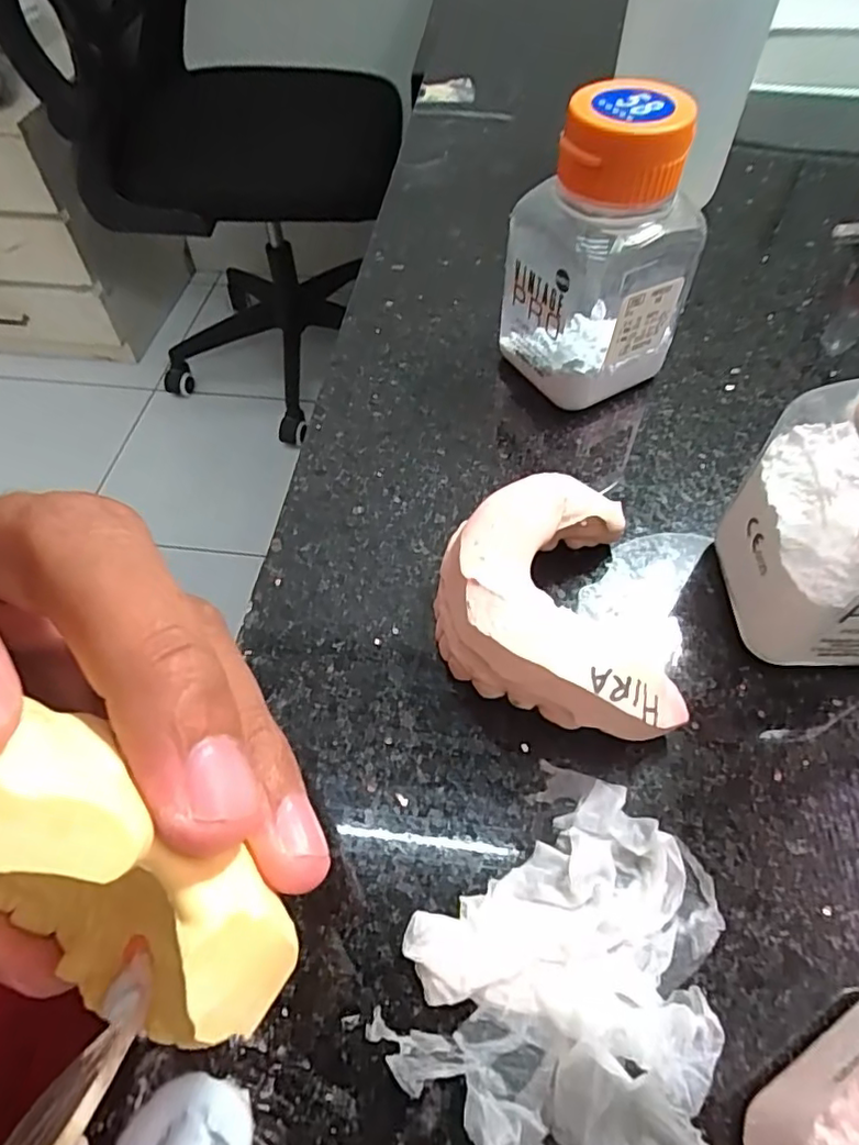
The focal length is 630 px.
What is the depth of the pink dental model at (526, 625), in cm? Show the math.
Edges: (563, 474), (564, 729)
True span ~ 5.6 cm
Span in the image = sqrt((564 - 563)**2 + (729 - 474)**2) = 255 px
Depth = focal length * true span / span in the image = 630 * 5.6 / 255 = 13.8 cm
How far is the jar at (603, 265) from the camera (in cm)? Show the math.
Edges: (662, 81), (555, 405)
True span ~ 9.3 cm
Span in the image = sqrt((662 - 555)**2 + (405 - 81)**2) = 341 px
Depth = focal length * true span / span in the image = 630 * 9.3 / 341 = 17.2 cm
